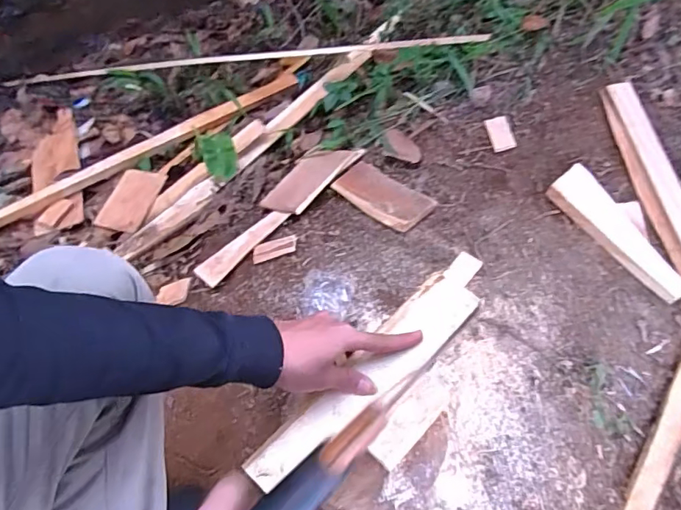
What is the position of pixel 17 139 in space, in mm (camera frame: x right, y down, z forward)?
(-786, -282, 1256)

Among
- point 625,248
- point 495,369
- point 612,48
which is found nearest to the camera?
point 495,369

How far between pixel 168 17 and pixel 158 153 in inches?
31.14

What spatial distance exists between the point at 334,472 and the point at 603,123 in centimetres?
81.7

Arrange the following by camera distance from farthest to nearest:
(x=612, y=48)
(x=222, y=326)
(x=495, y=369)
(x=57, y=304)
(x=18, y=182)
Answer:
(x=18, y=182), (x=612, y=48), (x=495, y=369), (x=222, y=326), (x=57, y=304)

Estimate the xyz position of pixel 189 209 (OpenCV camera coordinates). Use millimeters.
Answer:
(-314, -94, 1072)

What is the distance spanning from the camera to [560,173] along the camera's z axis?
0.860 metres

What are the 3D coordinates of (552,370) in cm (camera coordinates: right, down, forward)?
(30.4, 16.5, 74.0)

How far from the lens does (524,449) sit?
698 millimetres

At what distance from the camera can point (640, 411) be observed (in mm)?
761

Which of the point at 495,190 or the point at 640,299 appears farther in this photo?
the point at 495,190

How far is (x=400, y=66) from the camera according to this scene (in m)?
1.085

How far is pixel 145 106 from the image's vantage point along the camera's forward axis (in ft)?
4.564

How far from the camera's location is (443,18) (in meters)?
1.130

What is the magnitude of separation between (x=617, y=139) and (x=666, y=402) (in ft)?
1.420

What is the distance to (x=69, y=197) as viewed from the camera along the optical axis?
1155 millimetres

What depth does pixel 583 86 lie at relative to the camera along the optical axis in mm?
929

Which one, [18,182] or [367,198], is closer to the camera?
[367,198]

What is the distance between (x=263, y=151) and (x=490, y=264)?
0.589 metres

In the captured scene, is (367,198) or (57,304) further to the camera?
(367,198)

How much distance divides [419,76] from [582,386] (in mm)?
667

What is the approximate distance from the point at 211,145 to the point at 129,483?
31.45 inches

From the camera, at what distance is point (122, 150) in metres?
1.259
